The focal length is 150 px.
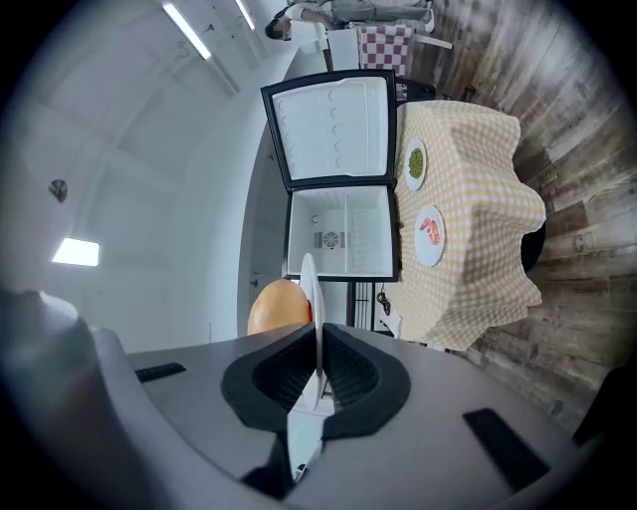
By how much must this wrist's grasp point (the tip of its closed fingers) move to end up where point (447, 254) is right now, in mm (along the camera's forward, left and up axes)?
(158, -278, 48)

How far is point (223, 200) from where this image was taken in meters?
1.753

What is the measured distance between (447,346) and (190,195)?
3.070 metres

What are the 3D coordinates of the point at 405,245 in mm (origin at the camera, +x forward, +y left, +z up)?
(514, -317, 24)

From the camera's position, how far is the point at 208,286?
64.41 inches

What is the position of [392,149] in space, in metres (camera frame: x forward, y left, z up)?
(0.451, -0.262, 0.368)

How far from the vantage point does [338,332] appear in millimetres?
97

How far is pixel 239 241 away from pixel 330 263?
1296 mm

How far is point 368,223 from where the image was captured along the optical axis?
0.792m

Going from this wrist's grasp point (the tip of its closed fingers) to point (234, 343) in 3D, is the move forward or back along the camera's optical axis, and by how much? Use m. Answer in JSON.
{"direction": "back", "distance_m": 0.036}

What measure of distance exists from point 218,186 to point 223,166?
0.348 metres

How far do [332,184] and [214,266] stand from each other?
178.5cm

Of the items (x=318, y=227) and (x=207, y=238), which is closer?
(x=318, y=227)

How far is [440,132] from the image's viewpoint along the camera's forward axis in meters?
0.223

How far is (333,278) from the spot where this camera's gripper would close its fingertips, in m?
0.484

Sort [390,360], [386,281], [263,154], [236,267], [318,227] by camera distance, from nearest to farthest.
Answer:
[390,360], [386,281], [318,227], [236,267], [263,154]

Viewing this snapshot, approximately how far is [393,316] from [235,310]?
64.52 inches

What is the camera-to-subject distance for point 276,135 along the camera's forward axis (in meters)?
0.486

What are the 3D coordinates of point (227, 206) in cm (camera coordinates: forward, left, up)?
(172.4, 119.2, 58.6)

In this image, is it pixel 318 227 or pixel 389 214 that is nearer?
pixel 389 214

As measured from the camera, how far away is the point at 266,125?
183.2cm

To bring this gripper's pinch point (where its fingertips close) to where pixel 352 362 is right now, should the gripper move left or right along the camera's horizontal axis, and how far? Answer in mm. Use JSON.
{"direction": "right", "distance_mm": 26}

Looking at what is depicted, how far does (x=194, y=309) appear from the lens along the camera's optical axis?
1628 millimetres

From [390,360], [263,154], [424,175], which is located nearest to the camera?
[390,360]

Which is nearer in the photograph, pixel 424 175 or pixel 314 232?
pixel 424 175

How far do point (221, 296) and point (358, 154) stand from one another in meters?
1.941

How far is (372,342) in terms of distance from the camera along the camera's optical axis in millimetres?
84
